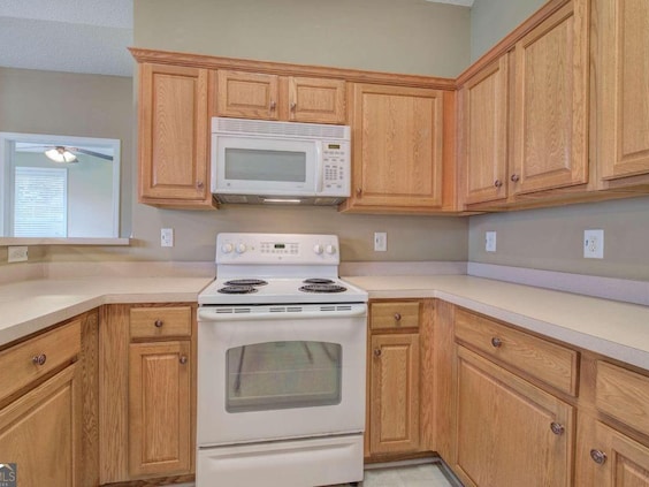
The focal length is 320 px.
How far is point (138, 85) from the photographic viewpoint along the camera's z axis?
5.43 feet

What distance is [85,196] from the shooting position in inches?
178

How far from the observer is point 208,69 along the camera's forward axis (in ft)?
5.45

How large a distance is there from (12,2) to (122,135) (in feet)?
3.56

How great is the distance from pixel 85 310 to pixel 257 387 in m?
0.76

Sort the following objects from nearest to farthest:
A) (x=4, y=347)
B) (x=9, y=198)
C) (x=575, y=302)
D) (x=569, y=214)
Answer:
(x=4, y=347) → (x=575, y=302) → (x=569, y=214) → (x=9, y=198)

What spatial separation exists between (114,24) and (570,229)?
313 cm

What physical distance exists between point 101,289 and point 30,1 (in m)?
2.08

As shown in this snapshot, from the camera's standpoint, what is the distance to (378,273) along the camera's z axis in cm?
214

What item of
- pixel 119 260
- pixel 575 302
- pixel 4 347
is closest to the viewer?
pixel 4 347

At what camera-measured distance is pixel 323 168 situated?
172 centimetres

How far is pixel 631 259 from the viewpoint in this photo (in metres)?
1.28

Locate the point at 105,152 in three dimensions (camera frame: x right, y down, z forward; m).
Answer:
(-2.33, -0.96, 3.26)

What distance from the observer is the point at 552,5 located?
1.27 m

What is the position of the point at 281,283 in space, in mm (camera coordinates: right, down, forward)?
(-239, 221, 1724)

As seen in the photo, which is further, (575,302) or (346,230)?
(346,230)

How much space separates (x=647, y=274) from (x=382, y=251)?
1.25 meters

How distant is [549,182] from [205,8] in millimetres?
2142

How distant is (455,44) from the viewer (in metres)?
2.27

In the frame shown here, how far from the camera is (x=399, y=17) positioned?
7.20ft

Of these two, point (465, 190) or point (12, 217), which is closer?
point (465, 190)

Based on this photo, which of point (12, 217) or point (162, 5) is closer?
point (162, 5)

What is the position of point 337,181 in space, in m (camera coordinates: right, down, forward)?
(0.07, -0.34, 1.74)
